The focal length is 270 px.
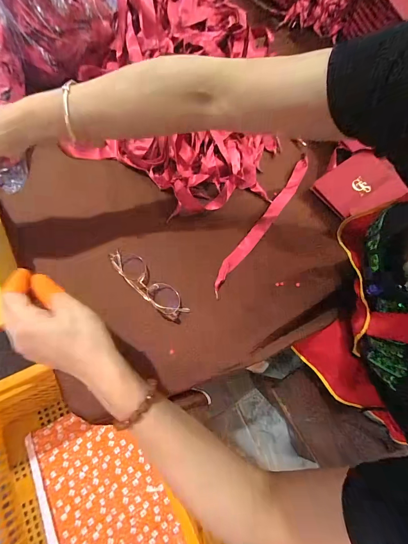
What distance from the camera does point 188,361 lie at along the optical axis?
36.9cm

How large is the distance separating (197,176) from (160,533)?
0.873 metres

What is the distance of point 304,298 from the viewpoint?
404mm

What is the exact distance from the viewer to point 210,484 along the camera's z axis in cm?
23.7

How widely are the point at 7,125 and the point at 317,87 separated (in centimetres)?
28.0

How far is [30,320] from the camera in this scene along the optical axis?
22.5 cm

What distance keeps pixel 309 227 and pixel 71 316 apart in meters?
0.376

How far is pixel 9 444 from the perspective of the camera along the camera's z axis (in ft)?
2.468

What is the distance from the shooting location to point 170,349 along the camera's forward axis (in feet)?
1.222

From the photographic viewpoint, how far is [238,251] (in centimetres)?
41.4

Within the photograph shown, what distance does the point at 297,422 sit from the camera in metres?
0.577

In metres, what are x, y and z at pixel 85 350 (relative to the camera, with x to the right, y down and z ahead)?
(-0.099, 0.065, 0.227)

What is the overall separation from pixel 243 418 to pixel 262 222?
626 millimetres

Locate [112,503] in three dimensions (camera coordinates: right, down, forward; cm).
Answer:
(-24.3, 61.4, 72.5)

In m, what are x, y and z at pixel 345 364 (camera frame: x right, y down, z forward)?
(0.255, 0.166, 0.491)

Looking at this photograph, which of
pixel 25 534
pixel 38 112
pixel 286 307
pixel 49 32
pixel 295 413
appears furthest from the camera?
pixel 25 534

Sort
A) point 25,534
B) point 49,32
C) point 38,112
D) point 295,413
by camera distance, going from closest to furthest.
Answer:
1. point 38,112
2. point 49,32
3. point 295,413
4. point 25,534

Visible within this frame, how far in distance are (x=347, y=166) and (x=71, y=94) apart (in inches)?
16.75

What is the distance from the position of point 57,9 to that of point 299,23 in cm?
52.7

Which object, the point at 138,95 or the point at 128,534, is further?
the point at 128,534

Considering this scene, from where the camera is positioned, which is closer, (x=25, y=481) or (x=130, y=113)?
(x=130, y=113)

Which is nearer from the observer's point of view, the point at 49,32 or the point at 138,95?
the point at 138,95

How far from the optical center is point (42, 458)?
0.743 metres
